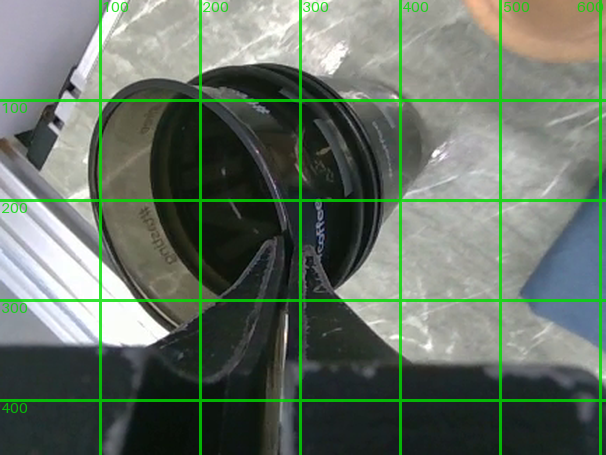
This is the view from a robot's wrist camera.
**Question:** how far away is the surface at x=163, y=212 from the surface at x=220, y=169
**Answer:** My estimate is 0.026 m.

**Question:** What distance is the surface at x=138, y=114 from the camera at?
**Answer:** Its depth is about 0.176 m.

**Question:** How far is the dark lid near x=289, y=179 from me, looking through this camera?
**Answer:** Approximately 0.150 m.

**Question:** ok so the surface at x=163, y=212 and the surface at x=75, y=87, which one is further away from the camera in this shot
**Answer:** I'd go with the surface at x=75, y=87.

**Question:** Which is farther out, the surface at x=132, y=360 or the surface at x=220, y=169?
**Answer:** The surface at x=220, y=169 is the more distant one.

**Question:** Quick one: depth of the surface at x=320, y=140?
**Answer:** Its depth is about 0.170 m.

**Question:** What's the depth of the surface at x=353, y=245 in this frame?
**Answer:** It's about 0.181 m away.

